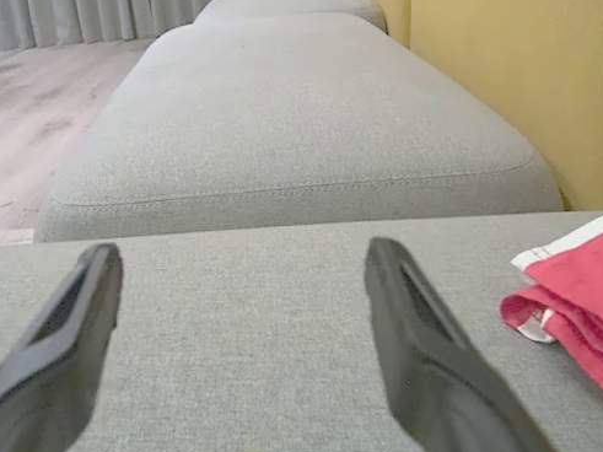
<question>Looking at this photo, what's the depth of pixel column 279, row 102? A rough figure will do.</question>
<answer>750mm.</answer>
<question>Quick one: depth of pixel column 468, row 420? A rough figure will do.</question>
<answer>76mm.</answer>
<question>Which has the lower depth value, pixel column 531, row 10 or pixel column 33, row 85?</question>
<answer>Pixel column 531, row 10.</answer>
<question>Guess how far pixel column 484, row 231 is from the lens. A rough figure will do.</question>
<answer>429mm.</answer>
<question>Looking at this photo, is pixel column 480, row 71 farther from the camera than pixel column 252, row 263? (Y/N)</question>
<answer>Y.</answer>
